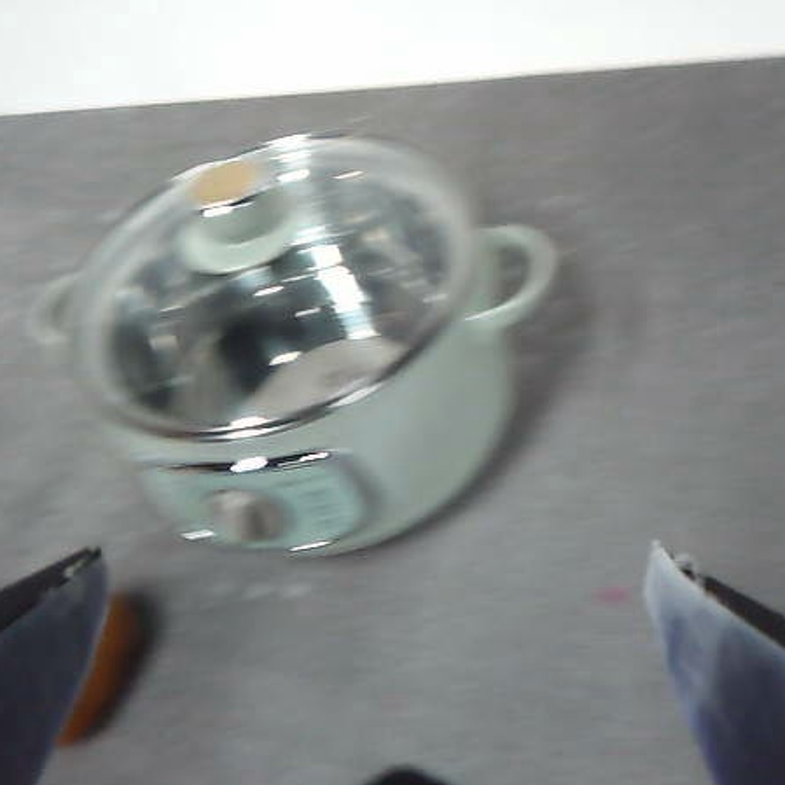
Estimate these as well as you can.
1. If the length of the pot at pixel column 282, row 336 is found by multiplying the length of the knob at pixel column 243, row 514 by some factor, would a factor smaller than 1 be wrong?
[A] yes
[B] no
A
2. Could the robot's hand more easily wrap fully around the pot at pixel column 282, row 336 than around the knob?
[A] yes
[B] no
B
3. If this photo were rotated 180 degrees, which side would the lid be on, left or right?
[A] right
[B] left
A
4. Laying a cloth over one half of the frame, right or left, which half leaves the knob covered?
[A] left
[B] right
A
